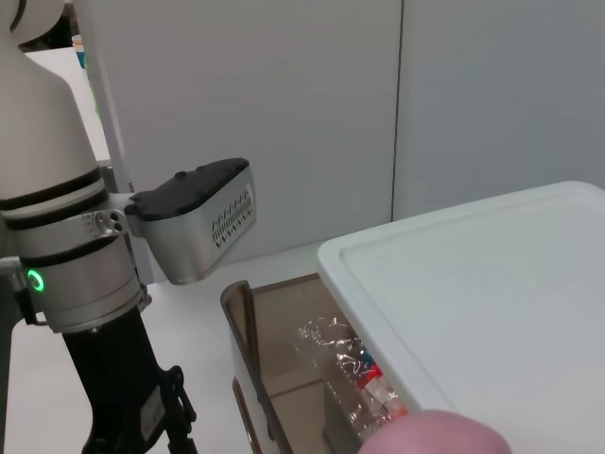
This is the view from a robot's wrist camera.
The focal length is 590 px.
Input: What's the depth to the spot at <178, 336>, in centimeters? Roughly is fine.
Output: 76 cm
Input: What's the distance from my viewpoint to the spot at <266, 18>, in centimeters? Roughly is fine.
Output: 74 cm
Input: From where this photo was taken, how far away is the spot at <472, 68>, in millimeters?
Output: 751 mm
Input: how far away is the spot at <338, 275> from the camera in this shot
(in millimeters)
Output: 439 mm
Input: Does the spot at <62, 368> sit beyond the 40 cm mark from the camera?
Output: yes
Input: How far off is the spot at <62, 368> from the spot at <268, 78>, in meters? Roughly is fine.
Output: 0.45 m
